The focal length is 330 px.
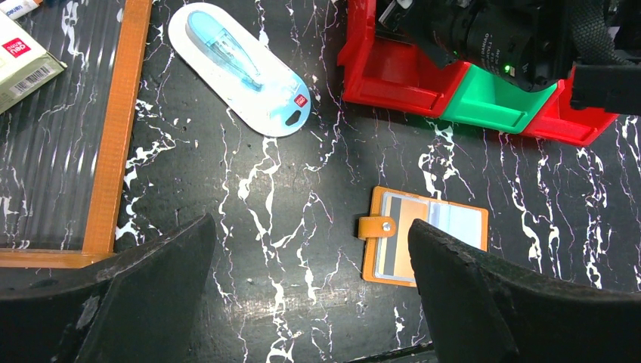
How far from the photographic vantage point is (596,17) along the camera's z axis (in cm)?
16.6

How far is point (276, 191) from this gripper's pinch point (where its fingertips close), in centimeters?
19.0

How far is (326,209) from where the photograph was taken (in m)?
0.349

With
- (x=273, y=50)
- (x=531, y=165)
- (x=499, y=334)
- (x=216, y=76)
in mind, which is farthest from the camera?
(x=531, y=165)

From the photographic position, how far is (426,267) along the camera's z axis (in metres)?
0.124

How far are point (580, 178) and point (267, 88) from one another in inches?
18.44

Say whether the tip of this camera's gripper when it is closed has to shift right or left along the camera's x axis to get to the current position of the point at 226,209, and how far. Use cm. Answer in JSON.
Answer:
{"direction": "left", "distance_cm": 8.4}

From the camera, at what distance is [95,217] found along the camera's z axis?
0.862 feet

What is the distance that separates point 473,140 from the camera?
1.387 ft

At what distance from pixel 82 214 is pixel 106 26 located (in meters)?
0.176

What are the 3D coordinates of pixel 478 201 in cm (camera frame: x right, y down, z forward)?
(20.7, 2.1, 41.1)

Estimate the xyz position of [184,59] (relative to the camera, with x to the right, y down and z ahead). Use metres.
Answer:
(-0.131, -0.125, 0.325)

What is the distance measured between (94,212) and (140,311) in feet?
0.727

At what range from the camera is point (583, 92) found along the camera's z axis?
0.182 metres

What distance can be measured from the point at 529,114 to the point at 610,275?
0.941ft

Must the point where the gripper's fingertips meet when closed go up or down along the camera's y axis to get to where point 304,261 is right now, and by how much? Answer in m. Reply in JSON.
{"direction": "down", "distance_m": 0.061}

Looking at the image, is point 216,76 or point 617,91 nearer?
point 617,91

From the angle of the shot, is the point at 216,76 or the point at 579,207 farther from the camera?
the point at 579,207

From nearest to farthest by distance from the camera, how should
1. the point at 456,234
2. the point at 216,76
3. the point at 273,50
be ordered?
1. the point at 216,76
2. the point at 273,50
3. the point at 456,234

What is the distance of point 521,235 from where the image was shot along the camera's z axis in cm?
42.5

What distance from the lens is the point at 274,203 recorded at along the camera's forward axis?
0.333 m

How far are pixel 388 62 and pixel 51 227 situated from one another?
37.9 cm

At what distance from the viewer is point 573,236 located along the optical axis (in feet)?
1.489

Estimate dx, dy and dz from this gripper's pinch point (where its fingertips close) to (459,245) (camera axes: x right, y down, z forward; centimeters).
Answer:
(5.0, 0.2, -4.3)

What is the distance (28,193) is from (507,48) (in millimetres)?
379

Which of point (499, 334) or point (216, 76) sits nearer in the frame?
point (499, 334)

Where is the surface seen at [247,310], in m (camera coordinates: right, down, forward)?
(-0.064, 0.120, 0.311)
